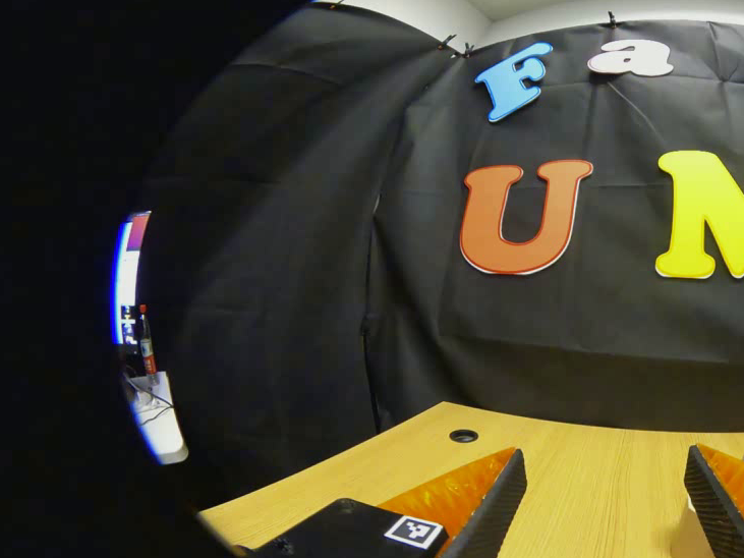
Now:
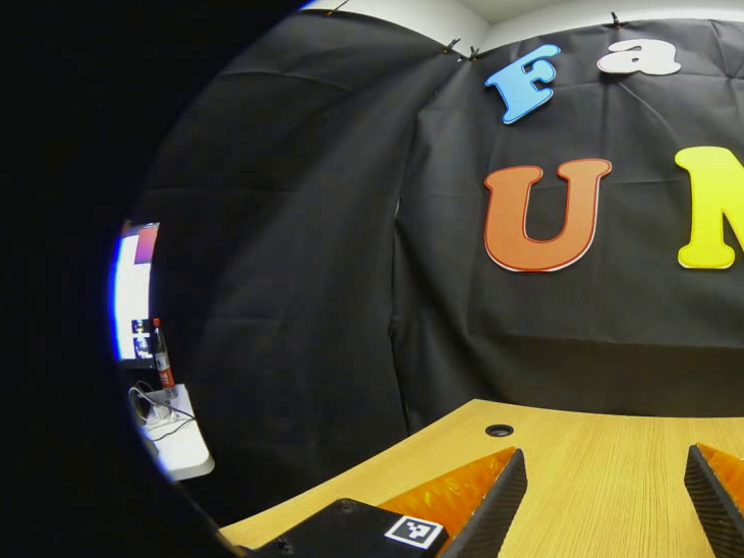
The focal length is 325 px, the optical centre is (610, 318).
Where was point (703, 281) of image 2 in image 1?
[681, 291]
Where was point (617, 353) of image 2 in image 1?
[587, 362]
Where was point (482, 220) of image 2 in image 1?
[460, 219]
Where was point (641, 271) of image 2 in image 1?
[617, 278]
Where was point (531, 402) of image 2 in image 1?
[500, 408]
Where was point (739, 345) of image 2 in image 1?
[715, 359]
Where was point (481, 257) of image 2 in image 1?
[456, 257]
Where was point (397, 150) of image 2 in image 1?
[382, 145]
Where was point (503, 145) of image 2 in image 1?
[486, 143]
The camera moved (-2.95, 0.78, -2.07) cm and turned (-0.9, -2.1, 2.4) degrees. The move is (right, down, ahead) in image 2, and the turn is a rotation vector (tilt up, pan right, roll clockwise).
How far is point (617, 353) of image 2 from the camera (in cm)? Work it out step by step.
Same point in image 1: (587, 362)
Lens distortion: small
Corrected for the turn = (587, 362) rotated by (0.9, 2.1, -2.4) degrees = (601, 357)
Parallax in x = 601 − 617 = -16 px
Pixels from centre = 601 − 610 = -9 px
Depth = (focal length × move right − pixels from centre × move ahead) ÷ parallax = (325 × (-2.95) − (-9) × (-2.07)) ÷ (-16) = (-958.75 − 18.63) ÷ (-16) = -977.38 ÷ (-16) = 61.1 cm
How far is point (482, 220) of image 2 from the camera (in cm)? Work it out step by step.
Same point in image 1: (460, 219)
Lens distortion: too large to triangulate
Depth ≈ 64.2 cm
